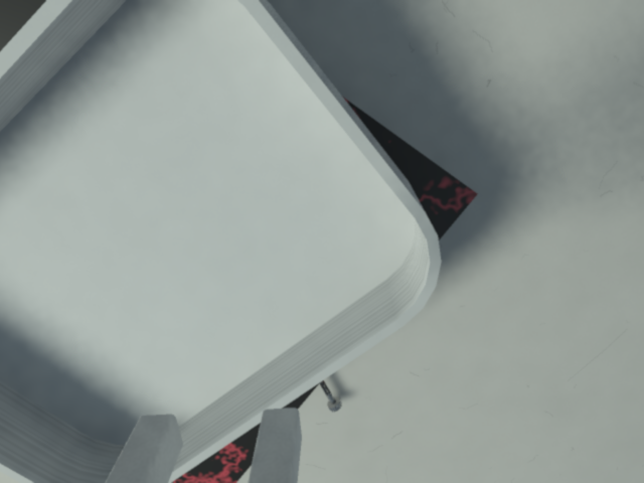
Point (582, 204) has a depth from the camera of 18.7 centimeters.
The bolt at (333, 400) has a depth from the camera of 22.8 centimeters.
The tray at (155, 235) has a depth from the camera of 19.3 centimeters.
